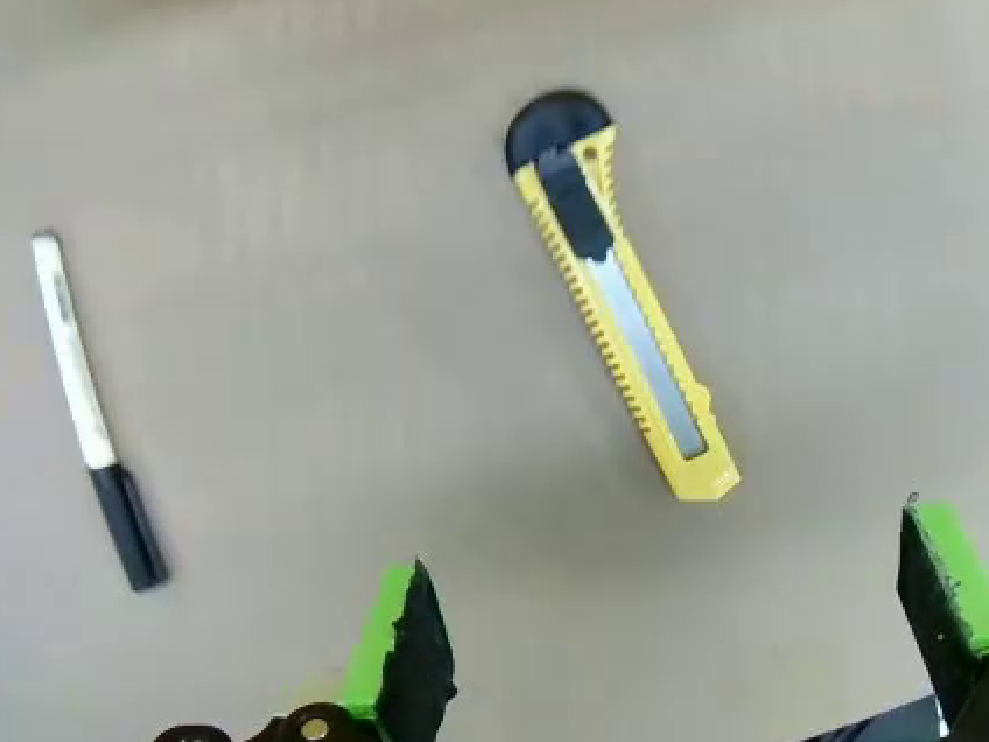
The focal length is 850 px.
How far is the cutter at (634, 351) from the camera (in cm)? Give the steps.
Physical span ≈ 14.3 cm
Edge pixels: (543, 94), (687, 501)
Span in the image = √((687 - 543)² + (501 - 94)²) = 432 px
Distance from the camera = focal length × physical span / span in the image = 850 × 14.3 / 432 = 28.1 cm
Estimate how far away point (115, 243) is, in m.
0.270
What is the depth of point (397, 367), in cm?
27.8
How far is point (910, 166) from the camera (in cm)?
28.7
